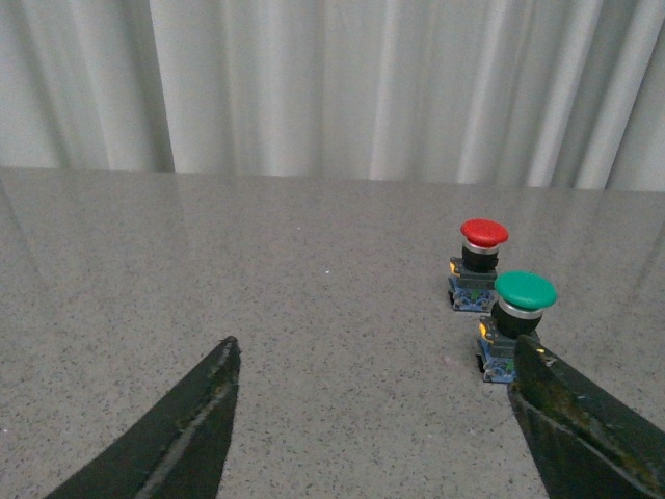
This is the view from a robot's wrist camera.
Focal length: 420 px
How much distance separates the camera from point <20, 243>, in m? 0.451 m
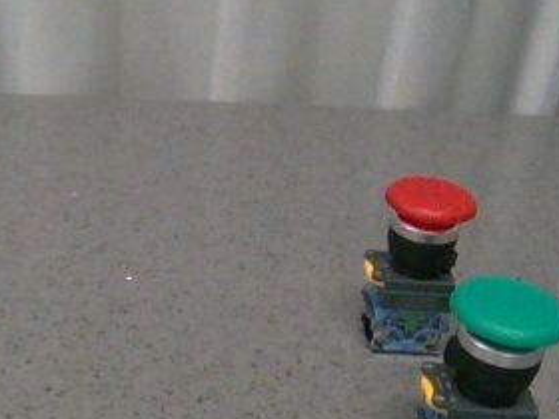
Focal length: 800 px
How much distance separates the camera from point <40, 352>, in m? 0.348 m
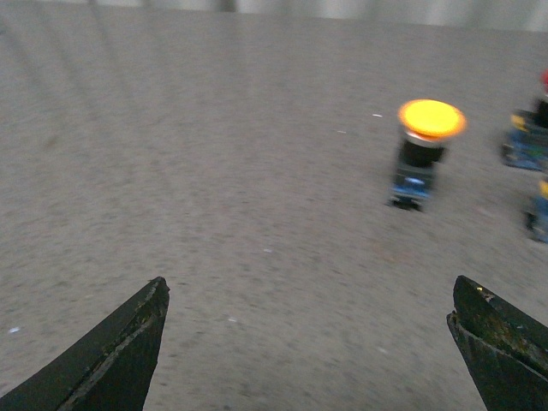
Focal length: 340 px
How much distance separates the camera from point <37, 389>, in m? 0.061 m
